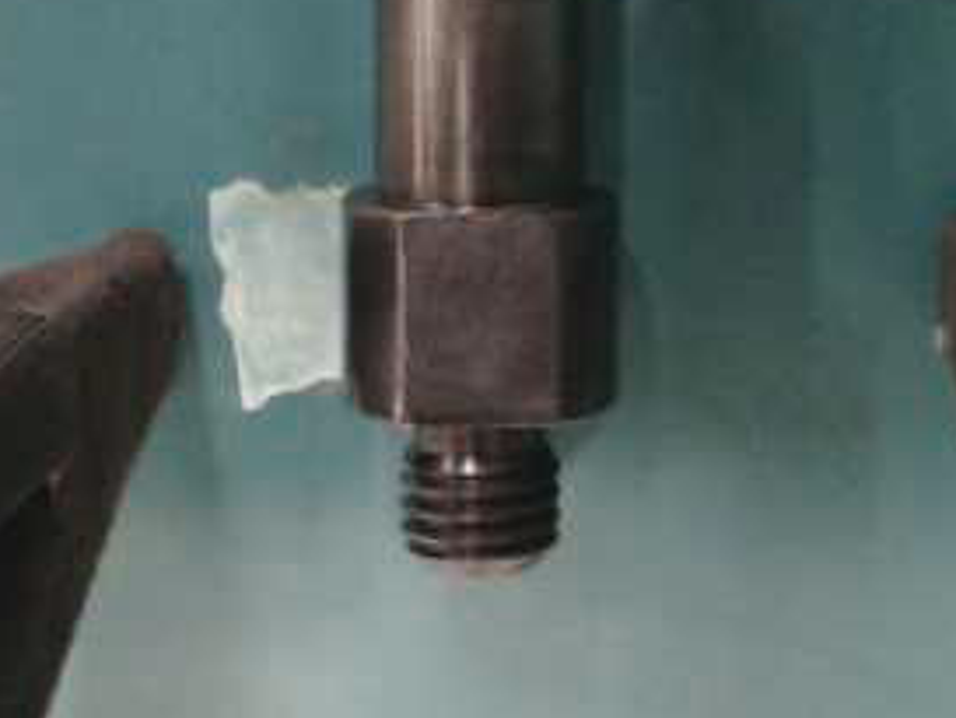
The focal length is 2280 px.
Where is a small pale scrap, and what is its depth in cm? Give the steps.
Pixel: (278, 239)
Endpoints: (278, 190), (278, 394)
Span in pixels = 394 - 190 = 204 px
Physical span ≈ 1.5 cm
Depth = focal length · physical span / span in pixels = 2280 · 1.5 / 204 = 16.8 cm
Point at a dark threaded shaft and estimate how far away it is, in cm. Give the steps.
Pixel: (481, 485)
Endpoints: (404, 499), (558, 499)
Span in pixels = 558 - 404 = 154 px
Physical span ≈ 1.1 cm
Depth = focal length · physical span / span in pixels = 2280 · 1.1 / 154 = 16.3 cm
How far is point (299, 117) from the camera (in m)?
0.166
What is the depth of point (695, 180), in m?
0.169
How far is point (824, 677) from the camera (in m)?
0.177
